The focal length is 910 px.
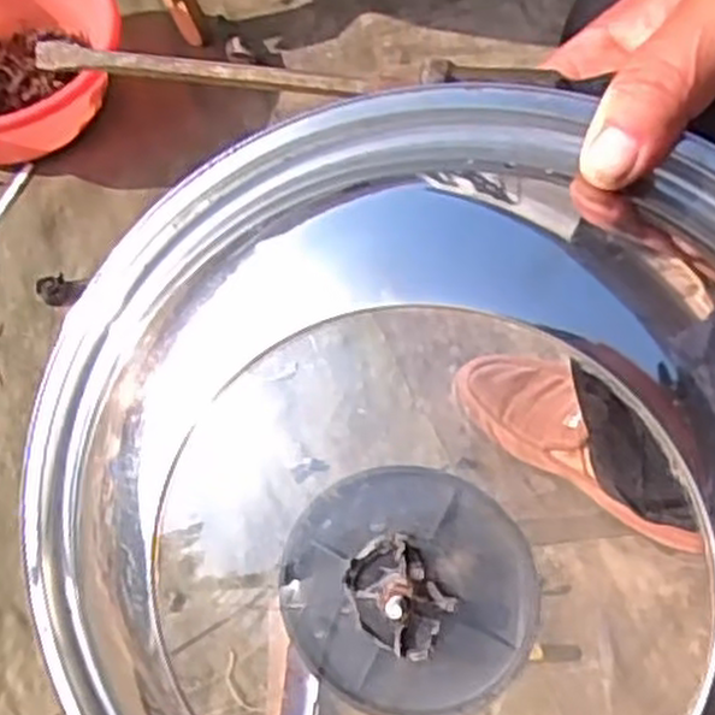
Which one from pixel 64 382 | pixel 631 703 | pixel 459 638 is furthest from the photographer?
pixel 631 703

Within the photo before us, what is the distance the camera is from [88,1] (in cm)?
98.7

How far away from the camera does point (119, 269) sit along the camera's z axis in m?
0.310

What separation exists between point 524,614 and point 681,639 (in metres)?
0.511

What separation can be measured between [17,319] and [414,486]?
692 mm

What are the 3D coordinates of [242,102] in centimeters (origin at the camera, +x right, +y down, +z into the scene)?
(-12.0, -26.2, 95.6)

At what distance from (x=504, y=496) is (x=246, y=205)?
499 millimetres

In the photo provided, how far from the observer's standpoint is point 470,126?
0.930 feet

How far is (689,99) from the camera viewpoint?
253 millimetres

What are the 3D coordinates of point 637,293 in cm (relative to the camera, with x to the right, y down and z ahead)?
(8.7, -2.0, 28.9)

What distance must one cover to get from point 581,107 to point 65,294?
2.224ft

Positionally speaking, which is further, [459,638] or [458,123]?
[458,123]

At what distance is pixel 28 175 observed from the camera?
0.935 metres

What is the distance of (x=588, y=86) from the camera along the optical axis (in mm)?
282

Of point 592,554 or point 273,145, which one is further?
point 592,554

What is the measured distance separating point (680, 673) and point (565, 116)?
0.532 meters

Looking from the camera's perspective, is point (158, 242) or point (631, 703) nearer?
point (158, 242)

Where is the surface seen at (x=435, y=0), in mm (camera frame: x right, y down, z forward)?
(87, -404, 1070)

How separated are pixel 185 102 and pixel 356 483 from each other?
2.547 feet

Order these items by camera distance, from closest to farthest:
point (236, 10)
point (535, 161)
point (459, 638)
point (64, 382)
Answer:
point (459, 638) → point (535, 161) → point (64, 382) → point (236, 10)

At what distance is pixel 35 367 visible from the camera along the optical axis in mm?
820

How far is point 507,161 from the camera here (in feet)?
0.917

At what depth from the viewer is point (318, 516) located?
24.9cm
